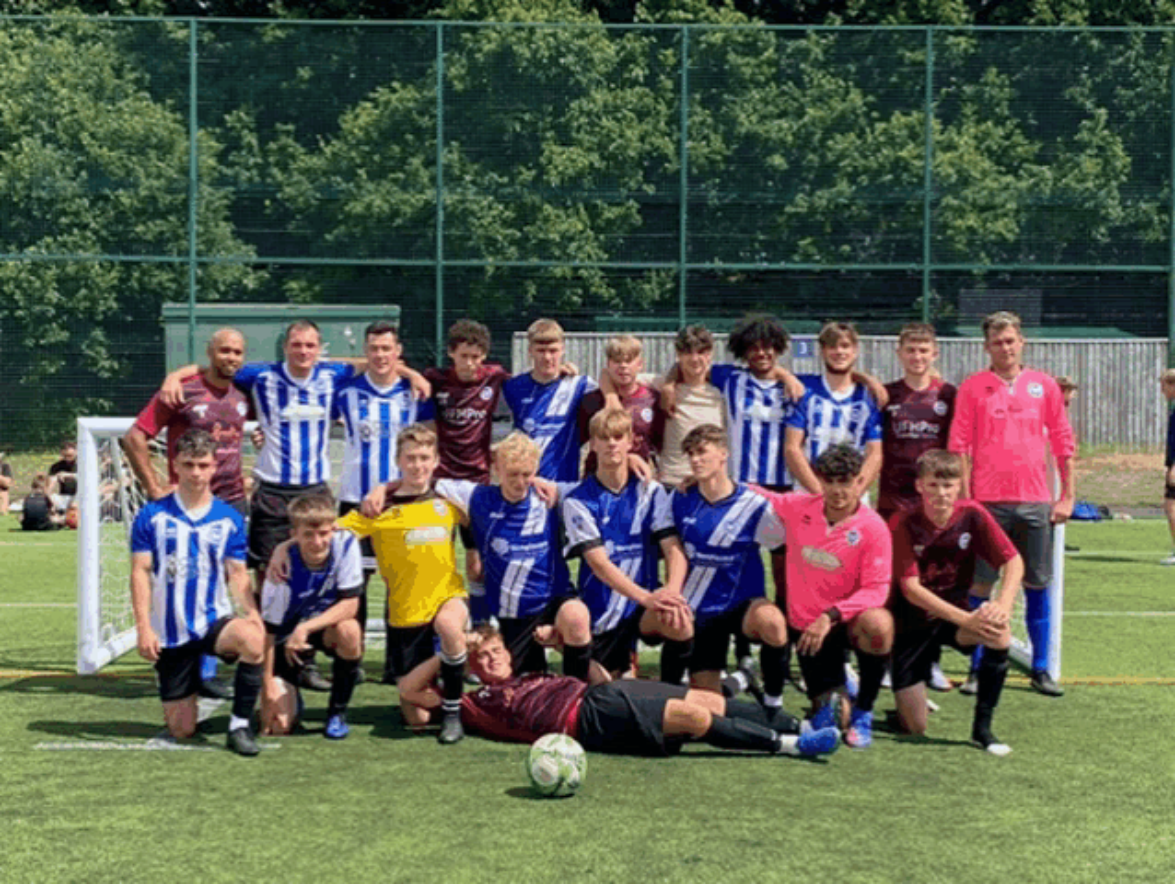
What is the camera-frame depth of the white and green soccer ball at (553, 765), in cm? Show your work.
Edge pixels: (556, 733), (556, 797)
Actual span across the line of sight ~ 22.9 cm
Span in pixels = 797 - 733 = 64 px
Focal length ~ 1870 px
Depth = focal length * actual span / span in pixels = 1870 * 22.9 / 64 = 669.1 cm
